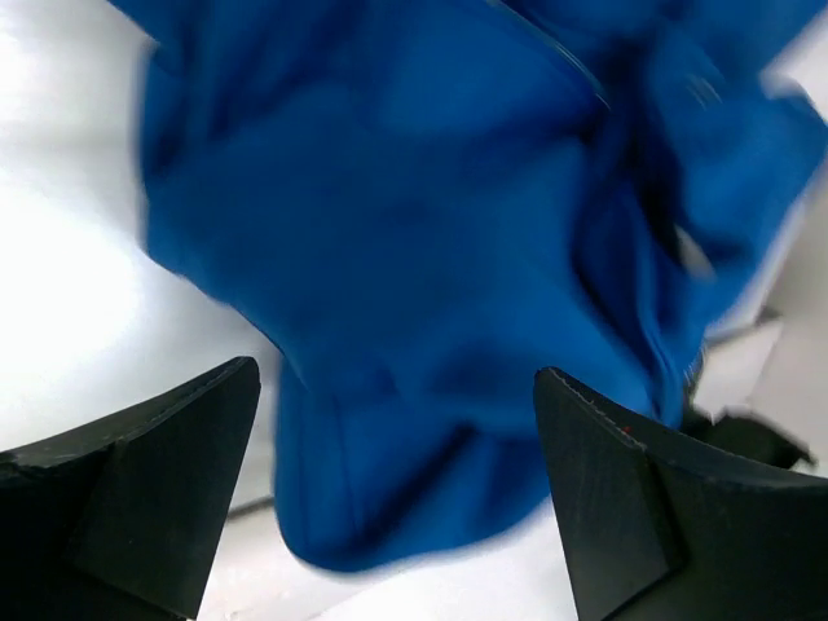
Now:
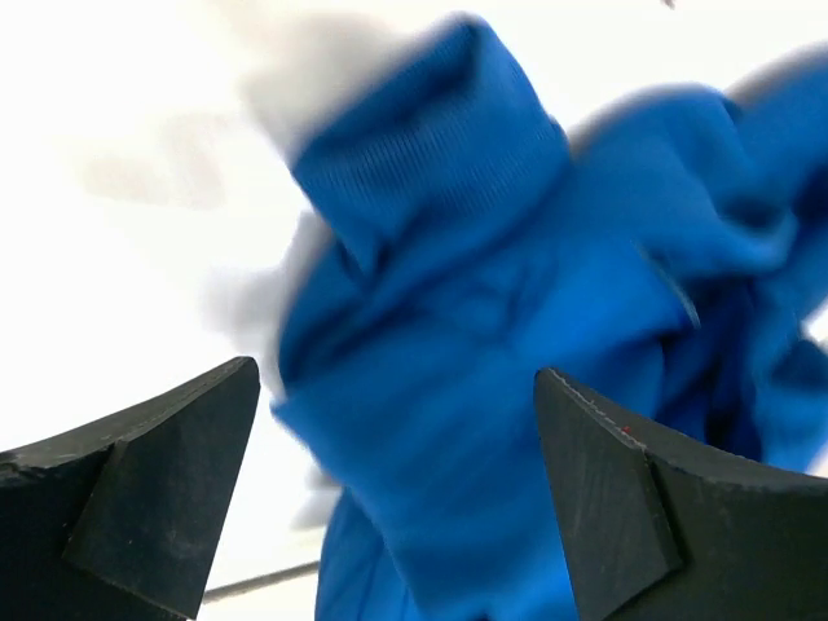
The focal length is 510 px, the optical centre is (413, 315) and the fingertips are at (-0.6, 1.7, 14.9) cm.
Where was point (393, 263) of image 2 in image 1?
[202, 43]
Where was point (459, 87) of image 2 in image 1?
out of view
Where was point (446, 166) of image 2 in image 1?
out of view
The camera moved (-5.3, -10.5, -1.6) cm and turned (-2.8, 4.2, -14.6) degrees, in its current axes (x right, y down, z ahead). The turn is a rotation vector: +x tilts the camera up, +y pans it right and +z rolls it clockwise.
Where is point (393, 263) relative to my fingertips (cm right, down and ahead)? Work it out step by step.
Same point in image 1: (202, 43)
Lens distortion: small
Corrected for the turn = (202, 43) rotated by (2.8, -4.2, 14.6) degrees = (234, -51)
Disparity in y = -51 - 263 = -314 px
Pixels from centre = -51 - 315 = -366 px
Depth = (focal length · move down - pixels from centre · move ahead) / disparity = (510 · (-10.5) - (-366) · (-1.6)) / (-314) = (-5355 - 585.6) / (-314) = -5940.6 / (-314) = 18.9 cm
Right of the camera = (x - centre x) · depth / focal length = (393 - 413) · 18.9 / 510 = -0.7 cm
Down from the camera = (y - centre y) · depth / focal length = (263 - 315) · 18.9 / 510 = -1.9 cm
Offset = (right, down, depth) - fingertips = (-0.7, -1.9, 18.9) - (-0.6, 1.7, 14.9) = (-0.1, -3.6, 4.0) cm
If I closed now, would that point be between the fingertips? no
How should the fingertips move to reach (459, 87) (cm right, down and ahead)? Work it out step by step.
Same point in image 1: out of view, so can't triangulate
Depth ≈ 16.2 cm
Right of the camera = (x - centre x) · depth / focal length = (459 - 413) · 16.2 / 510 = 1.5 cm
Down from the camera = (y - centre y) · depth / focal length = (87 - 315) · 16.2 / 510 = -7.2 cm
Offset = (right, down, depth) - fingertips = (1.5, -7.2, 16.2) - (-0.6, 1.7, 14.9) = (2.1, -8.9, 1.3) cm
If I closed now, would that point be between the fingertips? no
